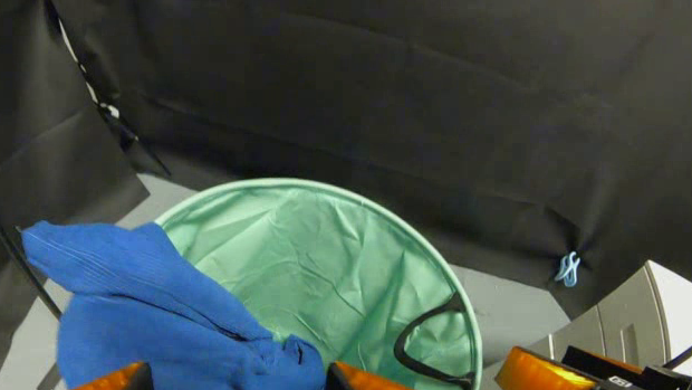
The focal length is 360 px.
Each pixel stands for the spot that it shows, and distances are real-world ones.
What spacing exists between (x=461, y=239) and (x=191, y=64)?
0.902 m

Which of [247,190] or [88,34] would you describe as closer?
[247,190]

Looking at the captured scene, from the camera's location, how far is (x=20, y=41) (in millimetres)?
427

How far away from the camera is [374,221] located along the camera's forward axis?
1.570ft

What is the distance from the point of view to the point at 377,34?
0.641m

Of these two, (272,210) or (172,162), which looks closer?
(272,210)

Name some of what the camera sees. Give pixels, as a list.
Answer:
- blue garment (167, 334)
- round mint-green laundry hamper (334, 250)

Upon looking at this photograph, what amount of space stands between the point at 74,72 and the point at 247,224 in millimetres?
602

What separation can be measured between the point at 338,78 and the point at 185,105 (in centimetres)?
36.8

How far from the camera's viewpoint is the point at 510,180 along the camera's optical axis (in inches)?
33.21

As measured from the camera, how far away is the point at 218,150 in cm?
86.0

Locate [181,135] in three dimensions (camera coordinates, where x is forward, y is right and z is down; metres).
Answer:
(0.831, -0.413, -0.179)

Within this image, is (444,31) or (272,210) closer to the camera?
(272,210)

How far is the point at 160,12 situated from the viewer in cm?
58.4

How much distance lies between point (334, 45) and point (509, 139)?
0.454m

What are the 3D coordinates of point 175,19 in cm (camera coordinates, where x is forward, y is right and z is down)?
(59.9, -32.2, -42.6)

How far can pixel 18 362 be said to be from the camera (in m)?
0.474

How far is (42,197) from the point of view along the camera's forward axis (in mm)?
605
